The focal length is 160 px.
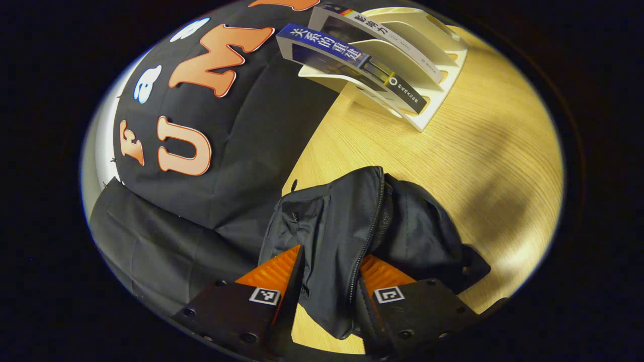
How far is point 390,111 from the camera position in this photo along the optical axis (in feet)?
0.688

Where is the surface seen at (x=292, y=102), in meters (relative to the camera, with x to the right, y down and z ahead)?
(-0.106, -0.350, 0.528)

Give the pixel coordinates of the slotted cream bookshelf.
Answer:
(443, 95)

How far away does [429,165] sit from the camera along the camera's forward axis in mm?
169

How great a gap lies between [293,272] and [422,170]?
0.194 m

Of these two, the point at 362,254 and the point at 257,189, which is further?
the point at 257,189

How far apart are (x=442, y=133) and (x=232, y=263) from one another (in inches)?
42.82

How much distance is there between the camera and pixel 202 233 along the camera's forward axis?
79.2 cm

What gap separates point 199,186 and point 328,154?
2.366 ft

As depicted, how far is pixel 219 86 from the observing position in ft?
1.294

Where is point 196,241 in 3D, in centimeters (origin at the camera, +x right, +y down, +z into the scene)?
(-77.4, 40.5, 72.3)

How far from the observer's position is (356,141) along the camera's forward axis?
0.344 m

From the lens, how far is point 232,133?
1.822ft

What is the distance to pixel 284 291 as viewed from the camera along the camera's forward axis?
0.068 metres

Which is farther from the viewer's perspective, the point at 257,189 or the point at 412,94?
the point at 257,189

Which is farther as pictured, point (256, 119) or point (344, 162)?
point (256, 119)

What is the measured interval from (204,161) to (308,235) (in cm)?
65.8

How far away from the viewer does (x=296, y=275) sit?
8.9 centimetres
